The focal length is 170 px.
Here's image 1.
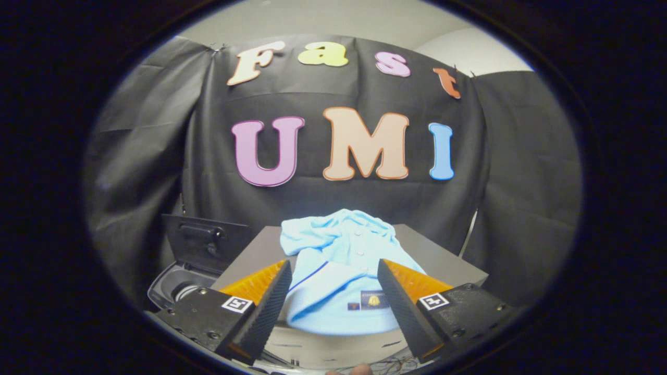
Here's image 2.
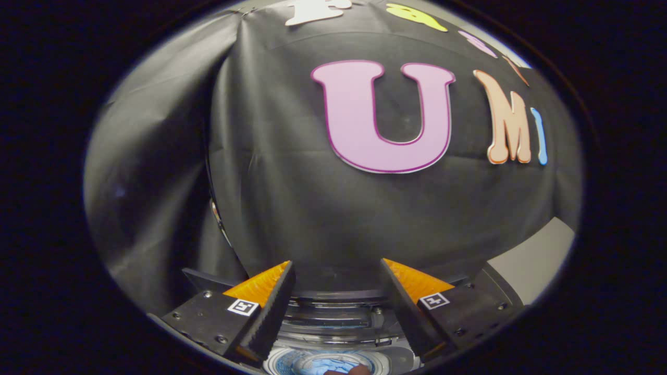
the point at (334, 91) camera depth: 0.300 m.
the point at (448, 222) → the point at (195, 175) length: 0.613 m.
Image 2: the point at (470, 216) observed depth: 0.370 m.
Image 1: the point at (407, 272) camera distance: 0.114 m.
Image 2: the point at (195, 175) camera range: 0.257 m.
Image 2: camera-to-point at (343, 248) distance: 0.428 m.
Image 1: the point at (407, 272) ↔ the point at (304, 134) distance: 0.598 m.
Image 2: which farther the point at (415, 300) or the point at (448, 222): The point at (448, 222).
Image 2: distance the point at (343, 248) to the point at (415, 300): 0.366 m.
